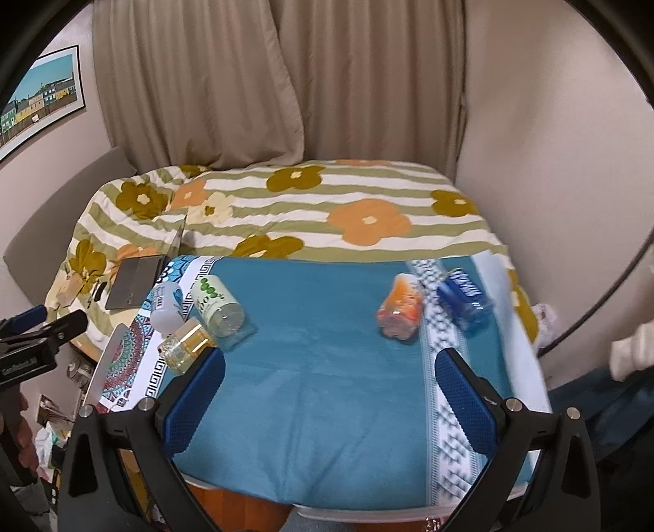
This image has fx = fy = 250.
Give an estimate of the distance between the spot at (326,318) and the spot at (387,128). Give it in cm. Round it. 130
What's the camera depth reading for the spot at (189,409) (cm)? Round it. 7
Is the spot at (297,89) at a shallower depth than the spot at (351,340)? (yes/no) no
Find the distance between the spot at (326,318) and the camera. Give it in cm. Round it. 39
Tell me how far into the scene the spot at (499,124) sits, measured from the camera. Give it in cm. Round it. 76
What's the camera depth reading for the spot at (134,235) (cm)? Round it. 88
